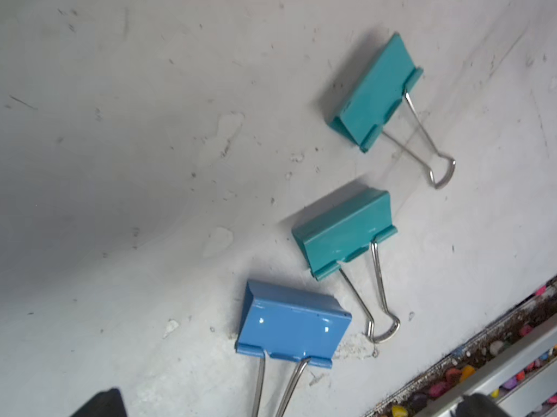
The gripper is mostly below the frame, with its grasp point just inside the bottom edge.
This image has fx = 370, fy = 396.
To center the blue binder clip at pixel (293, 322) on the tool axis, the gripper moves 2 mm to the left and 39 mm down.
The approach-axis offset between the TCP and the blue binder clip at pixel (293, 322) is 72 mm.
